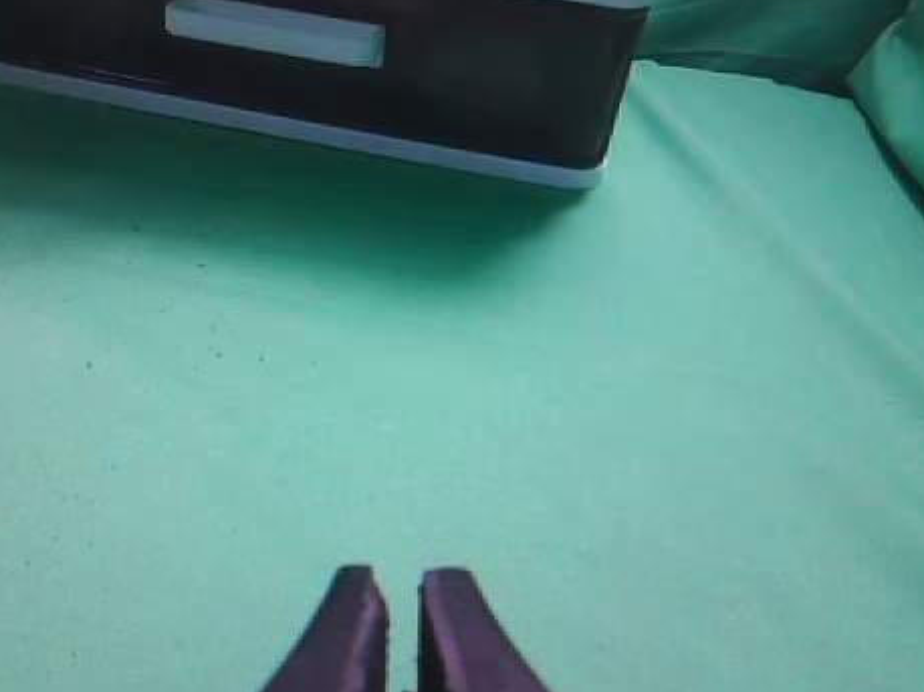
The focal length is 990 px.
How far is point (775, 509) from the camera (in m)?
0.331
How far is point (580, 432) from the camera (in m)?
0.349
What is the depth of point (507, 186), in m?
0.488
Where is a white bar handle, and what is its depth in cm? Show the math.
Position in the image: (202, 19)
Edge pixels: (165, 12), (382, 49)
Span in pixels = sqrt((382 - 165)**2 + (49 - 12)**2) = 220 px
True span ~ 9.9 cm
Distance from the camera = focal length * true span / span in pixels = 990 * 9.9 / 220 = 44.5 cm
